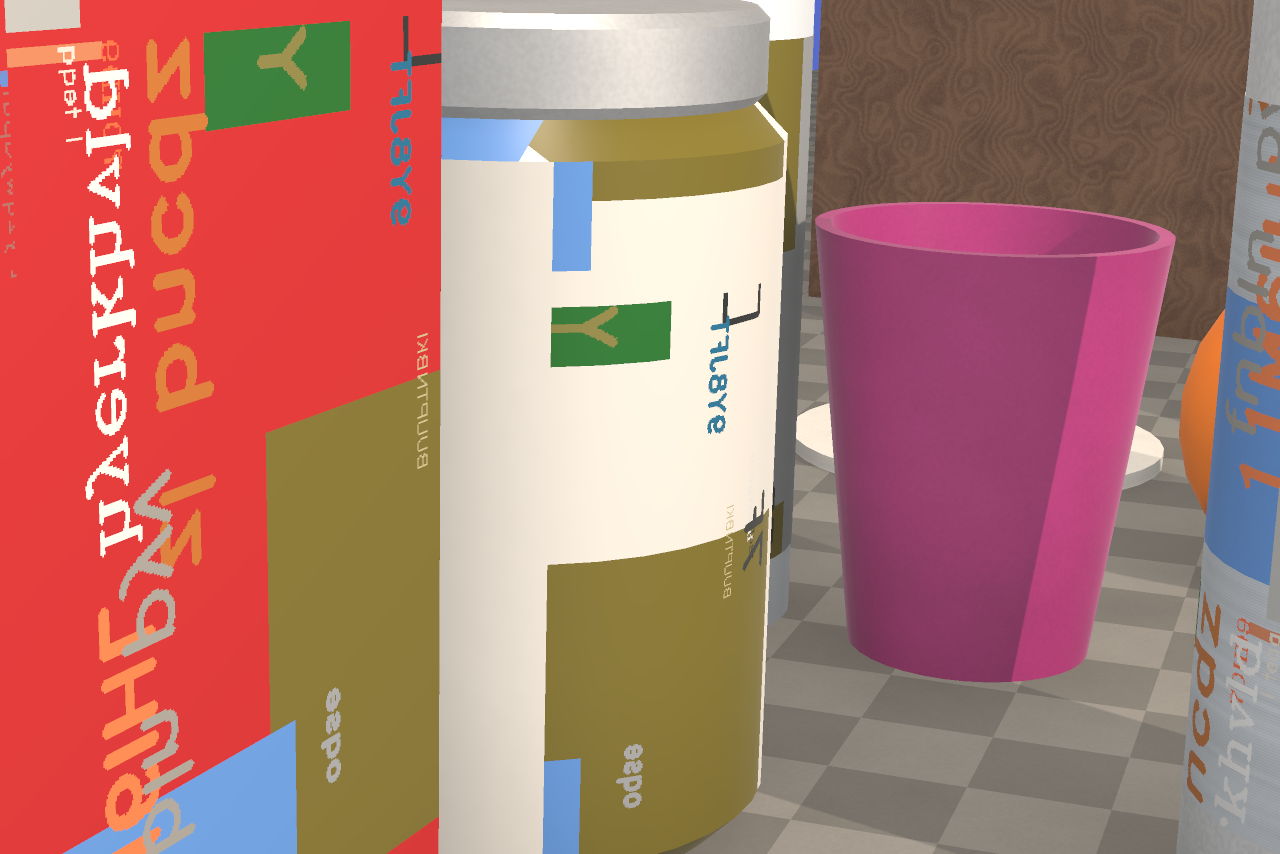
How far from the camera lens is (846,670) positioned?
0.438 metres

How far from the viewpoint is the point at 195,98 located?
227 mm

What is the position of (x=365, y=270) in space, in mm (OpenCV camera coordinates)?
(-33, -19, 261)

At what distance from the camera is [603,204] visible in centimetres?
30.9

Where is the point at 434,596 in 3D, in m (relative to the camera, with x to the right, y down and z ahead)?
(-0.027, 0.022, 0.287)

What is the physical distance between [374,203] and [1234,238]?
137 mm

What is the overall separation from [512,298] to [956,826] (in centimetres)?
12.4

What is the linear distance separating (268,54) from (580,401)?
91 millimetres

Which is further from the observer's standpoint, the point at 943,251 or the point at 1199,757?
the point at 943,251

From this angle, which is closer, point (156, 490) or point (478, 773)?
point (156, 490)

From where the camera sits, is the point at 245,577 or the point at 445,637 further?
the point at 445,637

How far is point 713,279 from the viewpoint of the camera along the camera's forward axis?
32.3 centimetres

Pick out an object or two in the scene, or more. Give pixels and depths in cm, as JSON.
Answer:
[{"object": "cup", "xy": [982, 423], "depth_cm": 41.4}]

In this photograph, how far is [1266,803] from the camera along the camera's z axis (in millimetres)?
324

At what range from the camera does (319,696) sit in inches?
10.39

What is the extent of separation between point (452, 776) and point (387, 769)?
47 mm

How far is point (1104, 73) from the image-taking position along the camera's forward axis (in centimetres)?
76.7

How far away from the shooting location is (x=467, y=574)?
1.048ft
